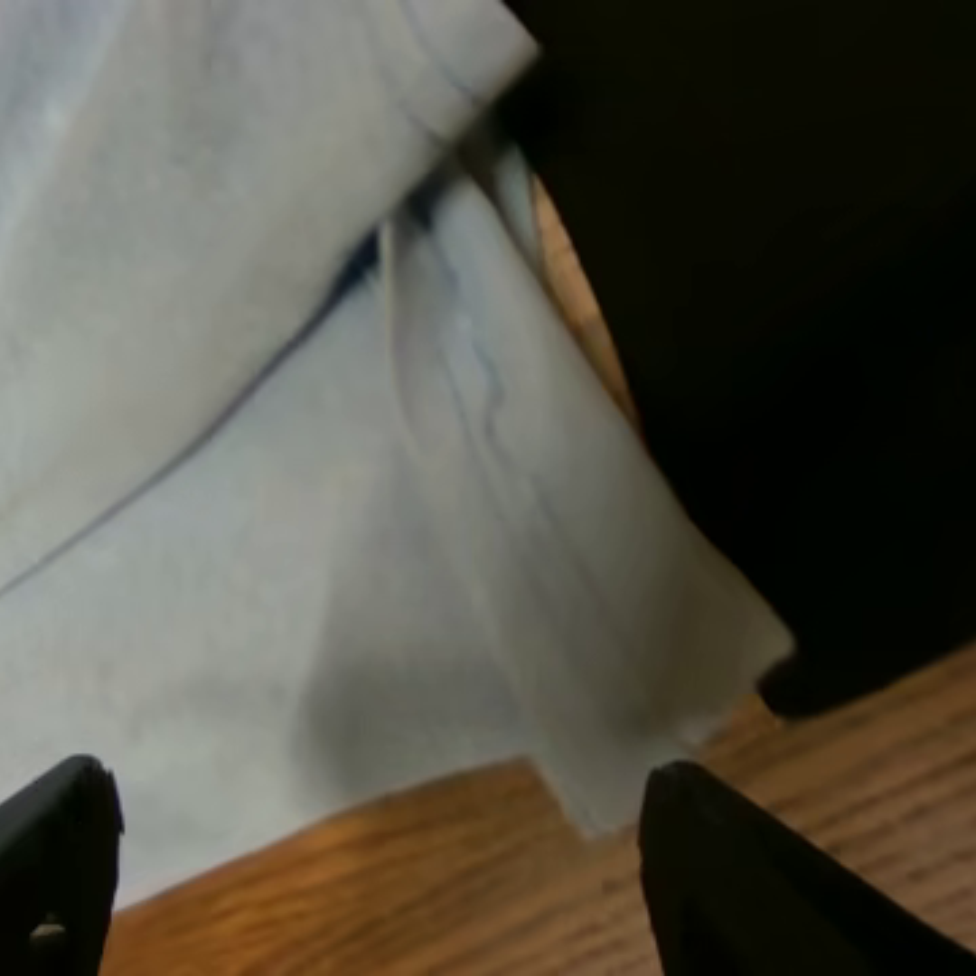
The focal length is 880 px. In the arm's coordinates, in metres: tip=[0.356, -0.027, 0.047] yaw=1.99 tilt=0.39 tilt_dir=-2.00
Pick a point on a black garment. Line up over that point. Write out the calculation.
Black garment: at (906, 199)
Where the gripper would land: (465, 646)
Gap right in the picture ≈ 0.061 m
Gap up in the picture ≈ 0.070 m
Picture right, in the arm's axes = (cos(yaw), sin(yaw)) = (cos(1.99), sin(1.99)) = (-0.407, 0.913)
Picture up, in the arm's axes = (-sin(yaw), cos(yaw)) = (-0.913, -0.407)
Move = gap right · picture right + gap up · picture up = 0.061 · (-0.407, 0.913) + 0.070 · (-0.913, -0.407) = (-0.089, 0.027) m
New position = tip + move = (0.356, -0.027) + (-0.089, 0.027) = (0.267, 0.000) m
Length of the move = √((-0.089)² + 0.027²) = 0.093 m
Lined up before moving (within 0.02 m)? 0.093 ≥ 0.02, so no
